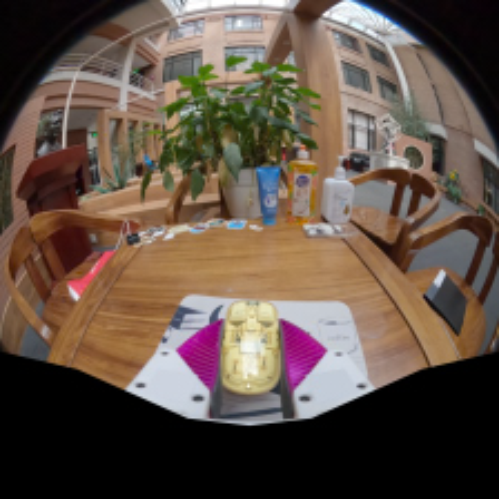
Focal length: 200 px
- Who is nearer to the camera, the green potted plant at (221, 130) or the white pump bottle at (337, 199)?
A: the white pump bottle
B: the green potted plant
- A
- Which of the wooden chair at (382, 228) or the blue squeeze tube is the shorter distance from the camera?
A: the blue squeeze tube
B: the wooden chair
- A
